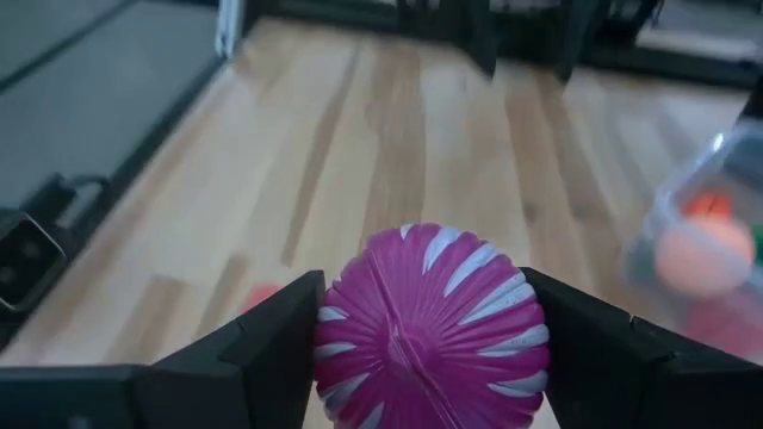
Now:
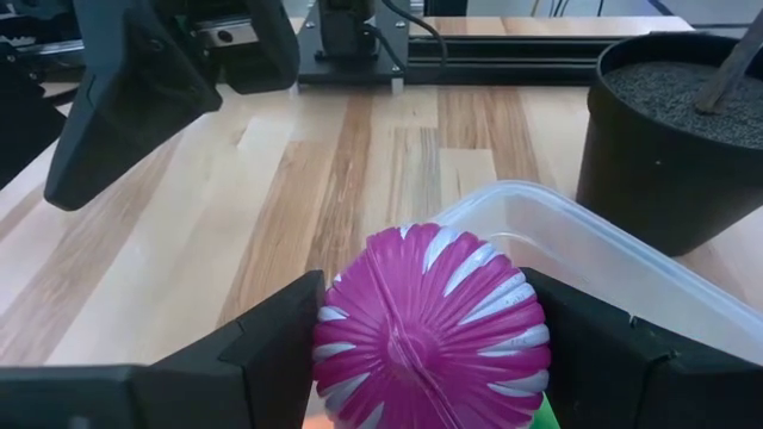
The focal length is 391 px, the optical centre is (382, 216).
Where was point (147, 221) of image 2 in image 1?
[432, 132]
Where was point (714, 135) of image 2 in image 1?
out of view
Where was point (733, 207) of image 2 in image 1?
out of view
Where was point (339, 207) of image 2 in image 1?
[563, 142]
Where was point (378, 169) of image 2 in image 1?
[577, 122]
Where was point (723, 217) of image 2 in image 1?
out of view
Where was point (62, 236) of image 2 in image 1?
[376, 134]
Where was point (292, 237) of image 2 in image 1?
[541, 156]
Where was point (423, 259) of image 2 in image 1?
moved
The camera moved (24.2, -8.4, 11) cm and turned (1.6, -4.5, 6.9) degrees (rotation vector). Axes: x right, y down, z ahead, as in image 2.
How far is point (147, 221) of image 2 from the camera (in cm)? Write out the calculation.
Same point in image 1: (432, 132)
Lens distortion: small
Without the rotation = (432, 132) rotated by (-1.6, 4.5, -6.9) degrees = (453, 135)
Disparity in x = 453 - 147 = 306 px
Pixels from centre = 453 - 382 = 71 px
Depth = (focal length * move right - pixels from centre * move ahead) / disparity = (391 * 24.2 - 71 * 11) / 306 = (9462.2 - 781) / 306 = 8681.2 / 306 = 28.4 cm
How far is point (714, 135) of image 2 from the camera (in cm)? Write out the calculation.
Same point in image 1: out of view, so can't triangulate
Depth by eye ≈ 19.1 cm
